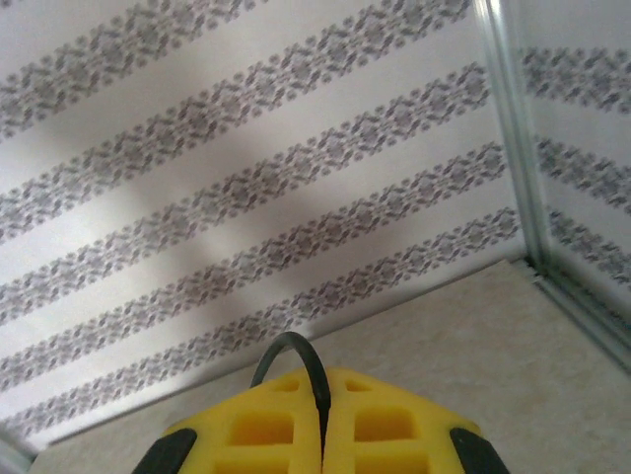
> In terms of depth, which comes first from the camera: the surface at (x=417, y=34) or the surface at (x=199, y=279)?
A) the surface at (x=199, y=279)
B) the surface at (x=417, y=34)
B)
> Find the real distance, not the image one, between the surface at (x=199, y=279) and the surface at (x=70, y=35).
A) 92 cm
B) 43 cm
B)
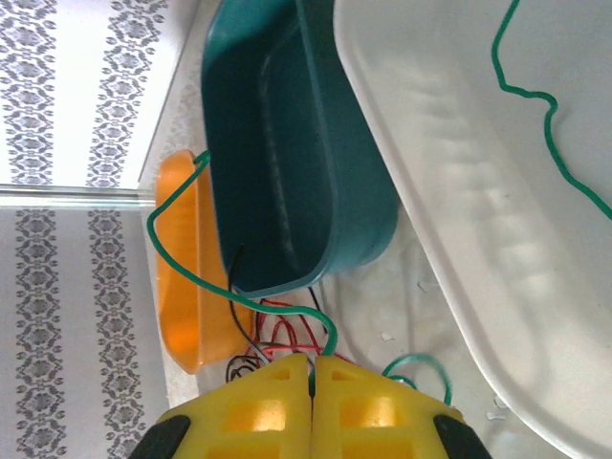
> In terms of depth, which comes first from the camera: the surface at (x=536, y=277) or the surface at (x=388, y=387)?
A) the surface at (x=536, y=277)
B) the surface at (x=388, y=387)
B)
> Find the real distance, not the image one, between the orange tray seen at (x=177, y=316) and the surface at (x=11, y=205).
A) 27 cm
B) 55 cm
B)
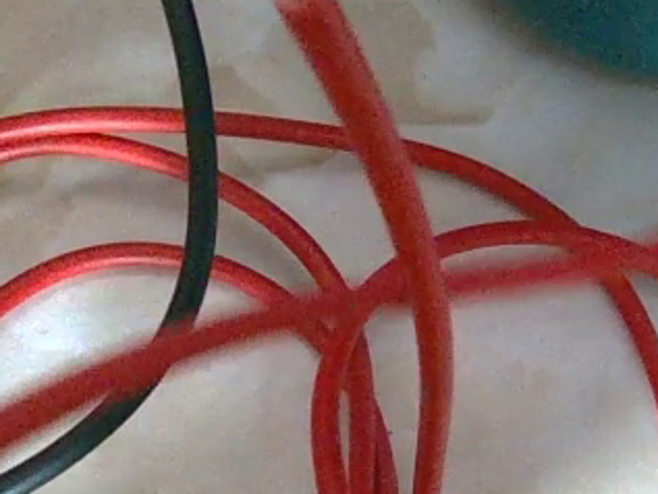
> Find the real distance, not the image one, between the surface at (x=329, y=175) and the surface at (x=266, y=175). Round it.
1 cm
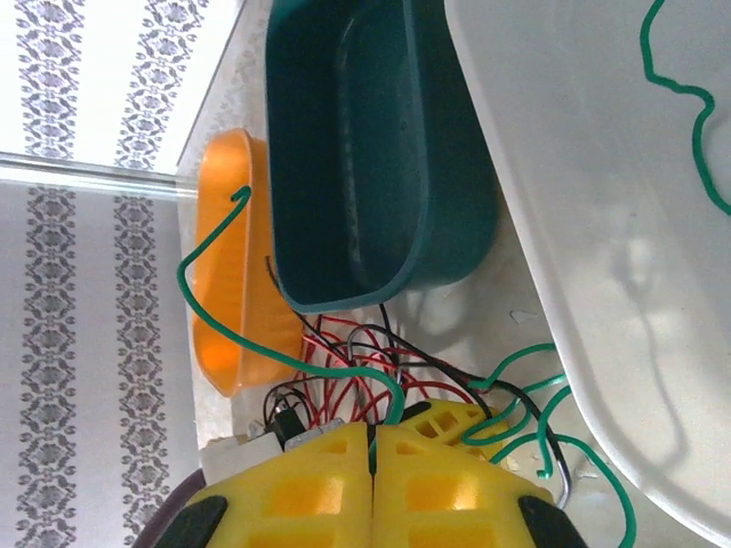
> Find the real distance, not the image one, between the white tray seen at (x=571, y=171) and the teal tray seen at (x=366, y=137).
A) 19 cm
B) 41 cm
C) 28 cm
A)
